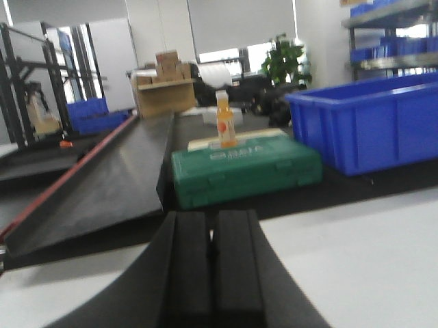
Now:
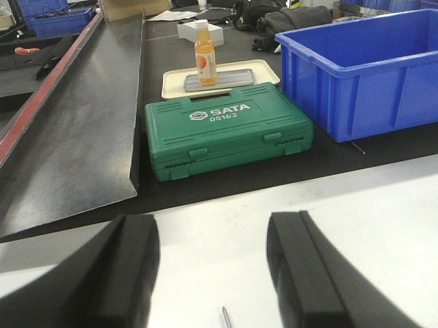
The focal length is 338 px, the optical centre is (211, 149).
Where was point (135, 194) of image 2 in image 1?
[161, 206]
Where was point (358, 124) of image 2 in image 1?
[363, 157]
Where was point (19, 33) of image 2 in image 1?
[64, 133]
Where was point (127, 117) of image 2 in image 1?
[155, 168]
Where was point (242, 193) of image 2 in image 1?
[259, 219]
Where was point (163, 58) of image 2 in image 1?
[189, 136]
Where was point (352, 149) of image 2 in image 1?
[362, 183]
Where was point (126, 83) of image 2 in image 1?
[156, 149]
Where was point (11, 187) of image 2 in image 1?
[50, 218]
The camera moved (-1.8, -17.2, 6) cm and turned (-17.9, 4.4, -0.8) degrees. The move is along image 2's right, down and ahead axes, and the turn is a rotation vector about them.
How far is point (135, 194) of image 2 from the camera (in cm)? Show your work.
Same point in image 1: (161, 206)
Lens distortion: small
With the camera's turn undone = (161, 206) rotated by (17.9, -4.4, 0.8) degrees = (134, 99)
Parallax in y = 99 - 194 = -95 px
Pixels from centre = 99 - 149 = -50 px
Depth = (focal length * move down - pixels from centre * move ahead) / parallax = (338 * (-17.2) - (-50) * 6) / (-95) = (-5813.6 - (-300)) / (-95) = -5513.6 / (-95) = 58.0 cm
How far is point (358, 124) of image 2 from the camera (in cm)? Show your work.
Same point in image 1: (363, 157)
Lens distortion: small
With the camera's turn undone = (363, 157) rotated by (17.9, -4.4, 0.8) degrees = (339, 52)
Parallax in y = 52 - 124 = -72 px
Pixels from centre = 52 - 149 = -97 px
Depth = (focal length * move down - pixels from centre * move ahead) / parallax = (338 * (-17.2) - (-97) * 6) / (-72) = (-5813.6 - (-582)) / (-72) = -5231.6 / (-72) = 72.7 cm
